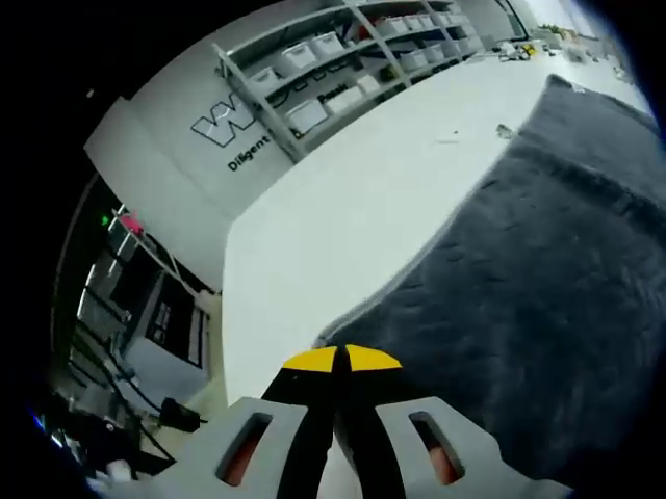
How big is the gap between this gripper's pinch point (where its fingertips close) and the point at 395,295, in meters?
0.077

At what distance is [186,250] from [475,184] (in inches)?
104.25

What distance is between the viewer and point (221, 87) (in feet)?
5.476

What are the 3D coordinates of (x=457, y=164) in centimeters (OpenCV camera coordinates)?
(16.3, -11.3, 24.8)

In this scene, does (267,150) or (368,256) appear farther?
(267,150)

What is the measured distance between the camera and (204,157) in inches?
74.05

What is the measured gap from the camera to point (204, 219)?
6.911 ft

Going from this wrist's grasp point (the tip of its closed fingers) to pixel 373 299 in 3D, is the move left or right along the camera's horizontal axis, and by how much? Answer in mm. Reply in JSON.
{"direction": "right", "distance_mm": 35}

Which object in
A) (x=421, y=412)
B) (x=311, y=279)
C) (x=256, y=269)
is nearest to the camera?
(x=421, y=412)

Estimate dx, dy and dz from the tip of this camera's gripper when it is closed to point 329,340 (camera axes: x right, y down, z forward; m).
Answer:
(-0.004, 0.032, 0.061)

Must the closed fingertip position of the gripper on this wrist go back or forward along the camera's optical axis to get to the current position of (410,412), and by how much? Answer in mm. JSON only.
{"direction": "back", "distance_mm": 65}

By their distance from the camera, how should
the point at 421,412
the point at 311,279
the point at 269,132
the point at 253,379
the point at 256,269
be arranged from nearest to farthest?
the point at 421,412, the point at 253,379, the point at 311,279, the point at 256,269, the point at 269,132

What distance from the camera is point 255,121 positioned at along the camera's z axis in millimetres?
2008

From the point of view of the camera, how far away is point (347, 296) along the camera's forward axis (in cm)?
21.1

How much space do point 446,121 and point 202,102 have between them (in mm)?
2470

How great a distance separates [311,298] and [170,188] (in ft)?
7.987

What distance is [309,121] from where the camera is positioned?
6.404ft

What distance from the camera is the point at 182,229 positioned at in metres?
1.998

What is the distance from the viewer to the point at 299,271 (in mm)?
289

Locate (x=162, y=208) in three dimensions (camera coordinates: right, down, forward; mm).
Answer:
(-1873, -438, 1802)

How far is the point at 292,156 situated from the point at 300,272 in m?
2.326

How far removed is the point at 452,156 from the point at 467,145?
39 mm

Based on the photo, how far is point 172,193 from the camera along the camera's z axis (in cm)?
181.7

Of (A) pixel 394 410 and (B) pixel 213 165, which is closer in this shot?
(A) pixel 394 410

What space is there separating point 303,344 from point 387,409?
0.148 metres

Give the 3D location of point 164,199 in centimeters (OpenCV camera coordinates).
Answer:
(-183.8, -53.5, 178.8)
